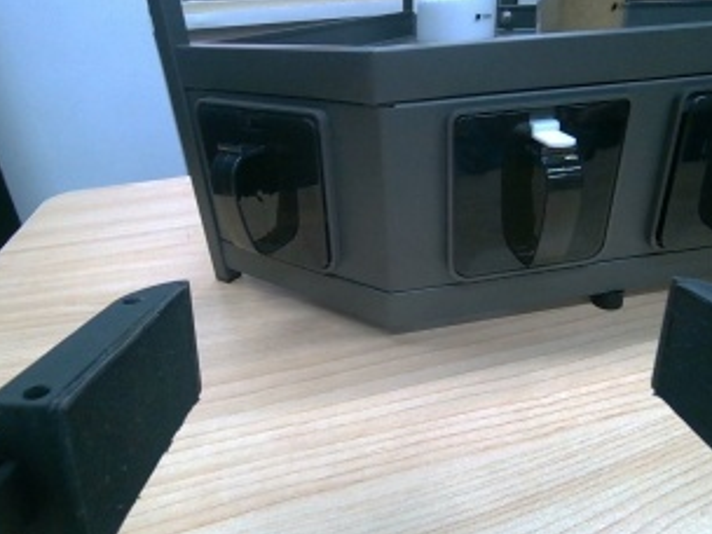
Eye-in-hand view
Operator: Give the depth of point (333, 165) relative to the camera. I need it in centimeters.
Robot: 20.0 centimeters
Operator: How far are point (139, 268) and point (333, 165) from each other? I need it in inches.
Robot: 7.5 inches
